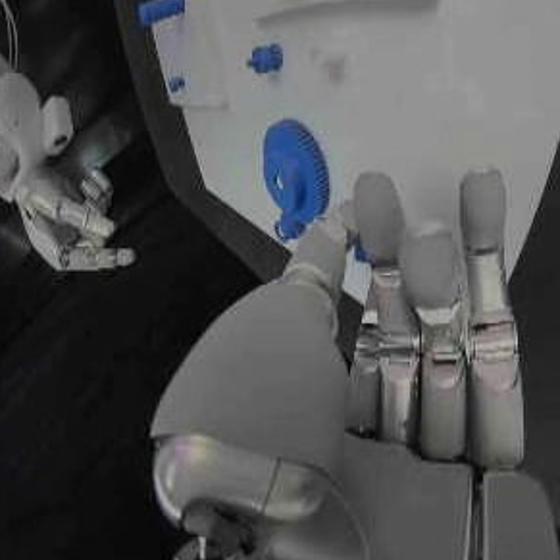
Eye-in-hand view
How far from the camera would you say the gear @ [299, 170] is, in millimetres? 179 mm
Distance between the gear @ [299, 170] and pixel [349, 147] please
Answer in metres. 0.039 m
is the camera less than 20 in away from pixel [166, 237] no
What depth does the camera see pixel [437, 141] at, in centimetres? 10.6 cm
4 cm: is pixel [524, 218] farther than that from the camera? yes
